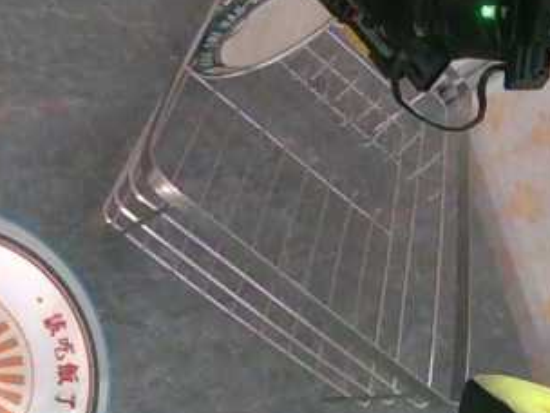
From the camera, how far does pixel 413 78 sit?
0.51 m

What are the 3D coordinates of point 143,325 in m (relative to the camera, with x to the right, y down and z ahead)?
(-0.098, 0.088, 0.528)

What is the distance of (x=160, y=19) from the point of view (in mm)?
687

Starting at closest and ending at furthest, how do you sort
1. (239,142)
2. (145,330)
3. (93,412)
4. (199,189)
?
(93,412)
(145,330)
(199,189)
(239,142)

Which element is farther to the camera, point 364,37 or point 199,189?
point 199,189

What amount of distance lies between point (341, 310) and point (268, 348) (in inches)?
4.28

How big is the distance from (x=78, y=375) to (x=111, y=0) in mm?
364

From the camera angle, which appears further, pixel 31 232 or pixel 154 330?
pixel 154 330

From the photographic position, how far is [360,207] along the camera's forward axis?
780mm

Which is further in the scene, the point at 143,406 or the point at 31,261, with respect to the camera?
the point at 143,406

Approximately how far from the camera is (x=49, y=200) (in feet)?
1.69

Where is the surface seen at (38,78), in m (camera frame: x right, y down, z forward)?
(-0.191, -0.103, 0.553)

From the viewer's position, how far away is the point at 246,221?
2.136ft

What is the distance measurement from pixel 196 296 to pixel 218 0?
0.35m

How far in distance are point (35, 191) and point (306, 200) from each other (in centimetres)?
29.8

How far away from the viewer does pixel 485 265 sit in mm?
908

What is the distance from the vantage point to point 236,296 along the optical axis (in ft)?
1.94

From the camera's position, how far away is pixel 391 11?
0.47m

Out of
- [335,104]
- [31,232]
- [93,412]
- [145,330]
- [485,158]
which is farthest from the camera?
[485,158]

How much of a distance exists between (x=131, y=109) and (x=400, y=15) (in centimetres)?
25.4

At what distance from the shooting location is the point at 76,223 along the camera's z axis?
52.3 cm

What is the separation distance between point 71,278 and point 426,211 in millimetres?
504

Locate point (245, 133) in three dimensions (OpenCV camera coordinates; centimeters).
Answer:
(-3.0, -7.2, 70.1)
